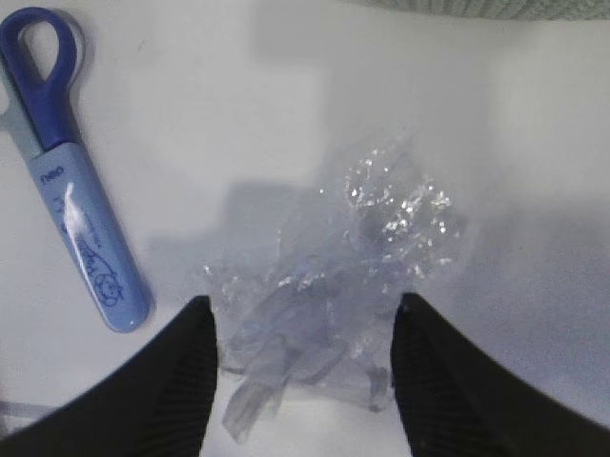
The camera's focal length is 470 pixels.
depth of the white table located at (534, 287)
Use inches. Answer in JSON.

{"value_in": 5.4}

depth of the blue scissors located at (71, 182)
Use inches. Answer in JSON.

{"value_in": 6.4}

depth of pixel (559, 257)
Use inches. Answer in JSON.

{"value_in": 5.4}

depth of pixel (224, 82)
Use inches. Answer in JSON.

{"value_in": 6.4}

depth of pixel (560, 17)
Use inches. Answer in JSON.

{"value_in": 5.4}

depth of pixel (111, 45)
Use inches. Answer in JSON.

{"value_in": 6.8}

